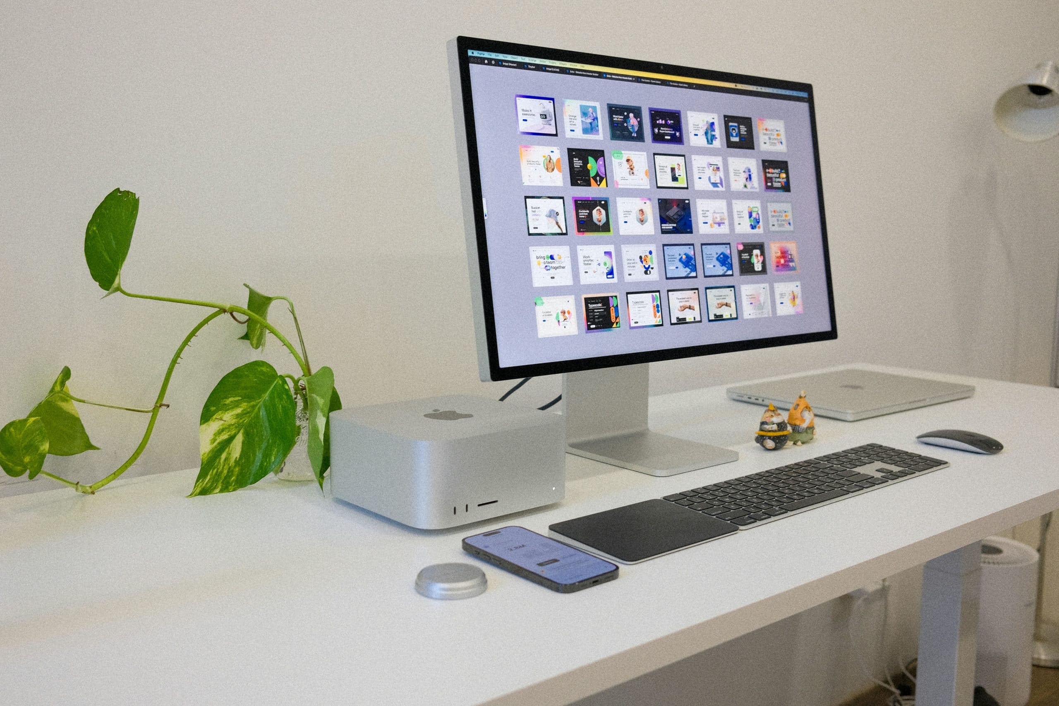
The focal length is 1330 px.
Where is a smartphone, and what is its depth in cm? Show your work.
Pixel: (540, 559)
Edge pixels: (464, 538), (615, 578)
Size in the image = √((615 - 464)² + (578 - 538)²) = 156 px
Actual size ≈ 14.1 cm
Distance = focal length × actual size / size in the image = 1330 × 14.1 / 156 = 120.2 cm
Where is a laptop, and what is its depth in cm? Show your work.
Pixel: (853, 394)
Edge pixels: (728, 392), (973, 392)
Size in the image = 973 - 728 = 245 px
Actual size ≈ 33.5 cm
Distance = focal length × actual size / size in the image = 1330 × 33.5 / 245 = 181.9 cm
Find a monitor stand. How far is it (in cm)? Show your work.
Pixel: (626, 424)
Edge pixels: (562, 388), (725, 463)
Size in the image = √((725 - 562)² + (463 - 388)²) = 179 px
Actual size ≈ 20.9 cm
Distance = focal length × actual size / size in the image = 1330 × 20.9 / 179 = 155.3 cm
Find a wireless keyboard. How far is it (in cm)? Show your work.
Pixel: (804, 484)
Edge pixels: (662, 498), (946, 463)
Size in the image = √((946 - 662)² + (498 - 463)²) = 286 px
Actual size ≈ 30.0 cm
Distance = focal length × actual size / size in the image = 1330 × 30.0 / 286 = 139.5 cm
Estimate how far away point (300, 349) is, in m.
1.61
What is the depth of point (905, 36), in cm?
239.6
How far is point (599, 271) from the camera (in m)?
1.46
